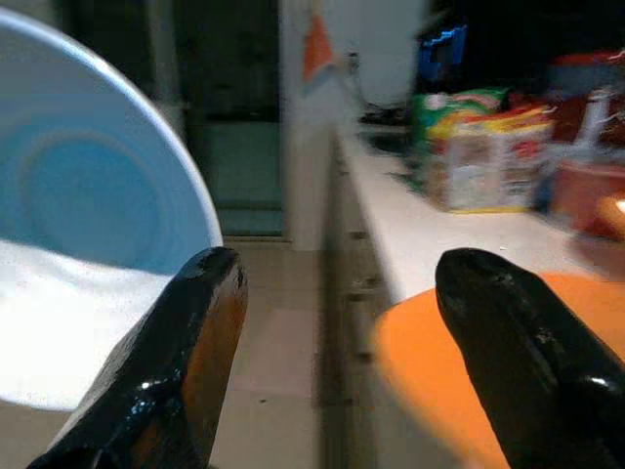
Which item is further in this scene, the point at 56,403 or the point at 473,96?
the point at 473,96

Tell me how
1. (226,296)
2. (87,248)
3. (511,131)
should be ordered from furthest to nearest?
(511,131)
(87,248)
(226,296)

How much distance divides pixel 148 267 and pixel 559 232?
0.47 m

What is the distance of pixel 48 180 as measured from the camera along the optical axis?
19.5 cm

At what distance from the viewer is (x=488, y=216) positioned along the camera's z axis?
53.1 cm

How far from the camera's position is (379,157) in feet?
3.01

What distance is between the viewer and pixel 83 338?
0.19 metres

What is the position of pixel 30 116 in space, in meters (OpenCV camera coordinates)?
(-0.123, -0.049, 0.177)

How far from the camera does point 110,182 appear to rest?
18.8 cm

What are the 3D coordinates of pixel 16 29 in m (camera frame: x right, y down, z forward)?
(-0.100, -0.068, 0.139)

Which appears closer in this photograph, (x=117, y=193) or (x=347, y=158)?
(x=117, y=193)

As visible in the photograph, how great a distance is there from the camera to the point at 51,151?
0.622 feet

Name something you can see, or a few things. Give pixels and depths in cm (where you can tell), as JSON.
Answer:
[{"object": "bowl", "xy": [89, 235], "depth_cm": 20.4}, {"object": "orange plate", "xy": [439, 342]}]

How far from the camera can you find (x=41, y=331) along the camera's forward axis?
0.18 metres

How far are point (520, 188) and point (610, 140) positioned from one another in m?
0.12

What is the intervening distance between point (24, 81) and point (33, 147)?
0.130 ft

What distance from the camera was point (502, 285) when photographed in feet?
0.24
